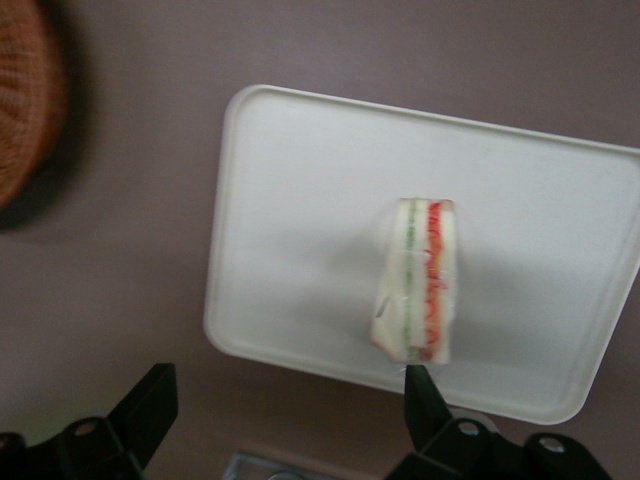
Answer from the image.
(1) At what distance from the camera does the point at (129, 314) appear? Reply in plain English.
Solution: I'd estimate 0.420 m.
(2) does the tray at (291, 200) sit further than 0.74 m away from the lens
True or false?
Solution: False.
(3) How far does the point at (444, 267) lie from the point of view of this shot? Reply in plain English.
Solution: Looks like 0.318 m.
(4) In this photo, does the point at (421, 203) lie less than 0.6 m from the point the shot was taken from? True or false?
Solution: True.
